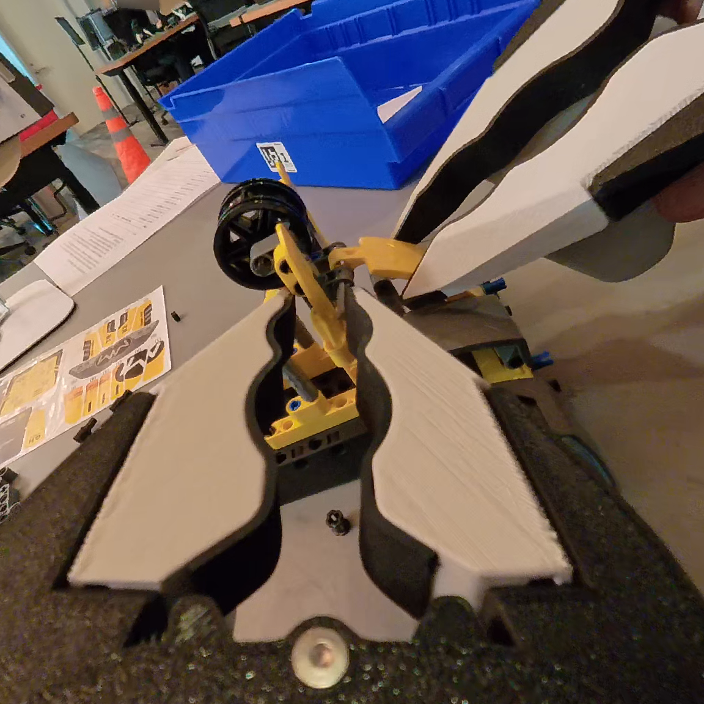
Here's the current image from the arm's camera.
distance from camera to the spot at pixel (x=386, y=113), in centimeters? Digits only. 47.2
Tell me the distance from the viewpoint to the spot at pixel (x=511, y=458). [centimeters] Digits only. 8.3
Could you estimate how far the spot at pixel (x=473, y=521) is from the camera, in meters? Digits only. 0.072
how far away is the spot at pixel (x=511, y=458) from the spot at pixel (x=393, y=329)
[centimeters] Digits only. 4.2
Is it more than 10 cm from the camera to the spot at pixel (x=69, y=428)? Yes.
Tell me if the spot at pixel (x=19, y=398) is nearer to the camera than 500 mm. Yes.
